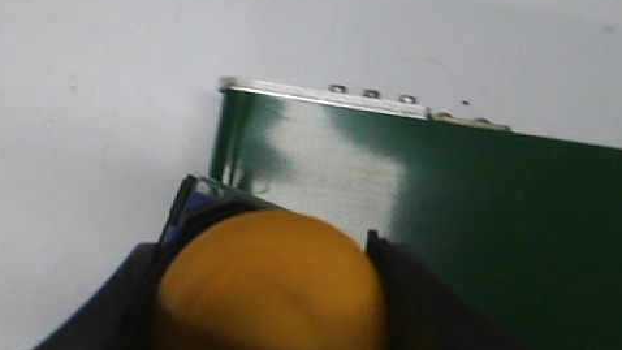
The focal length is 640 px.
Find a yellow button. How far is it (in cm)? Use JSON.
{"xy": [272, 319], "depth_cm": 10.1}
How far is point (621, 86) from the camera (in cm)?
32.8
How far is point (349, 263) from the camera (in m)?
0.109
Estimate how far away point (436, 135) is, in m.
0.248
